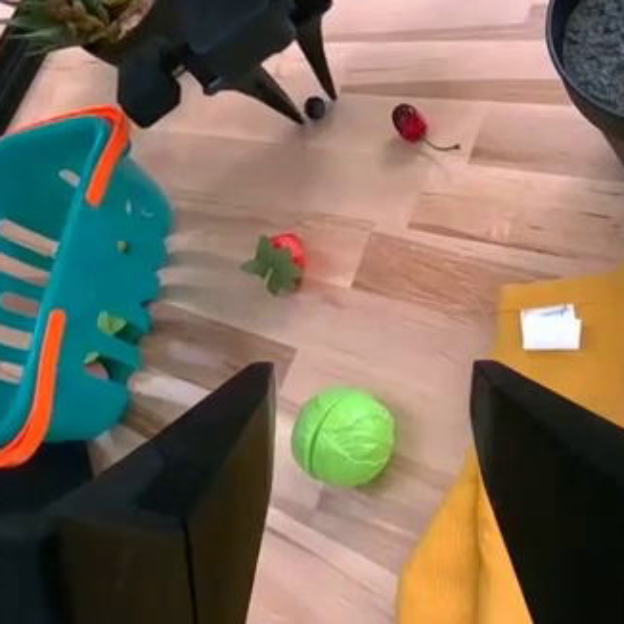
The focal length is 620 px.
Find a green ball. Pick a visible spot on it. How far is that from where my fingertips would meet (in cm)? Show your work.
Where the fingertips would meet: pixel (383, 386), depth ≈ 10.9 cm
Green ball: pixel (345, 423), depth ≈ 29.9 cm
Ahead = object depth - fingertip depth = 29.9 - 10.9 = 19.0 cm
Right of the fingertips ≈ 0.0 cm
Down from the fingertips ≈ 5.1 cm
Straight-line distance = √(ahead² + right² + down²) = √(19.0² + 0.0² + 5.1²) = 19.7 cm
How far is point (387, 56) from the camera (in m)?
0.43
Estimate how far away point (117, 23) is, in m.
0.50
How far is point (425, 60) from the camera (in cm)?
41.4
